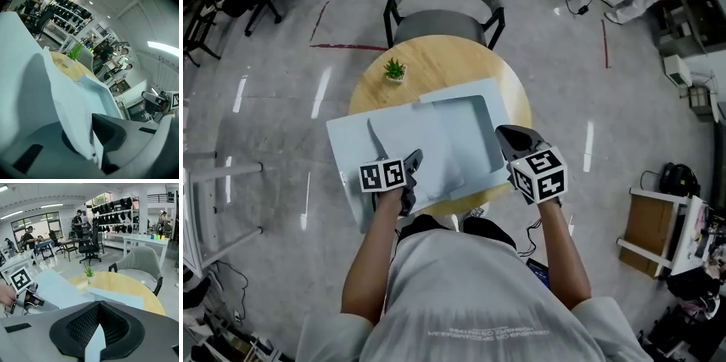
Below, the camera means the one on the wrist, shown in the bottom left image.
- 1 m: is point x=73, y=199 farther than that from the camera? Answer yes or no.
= yes
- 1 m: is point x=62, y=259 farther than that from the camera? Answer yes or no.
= yes
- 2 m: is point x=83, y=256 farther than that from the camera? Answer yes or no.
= yes
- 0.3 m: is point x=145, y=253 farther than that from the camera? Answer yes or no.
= yes
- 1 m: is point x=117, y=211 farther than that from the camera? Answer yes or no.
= yes
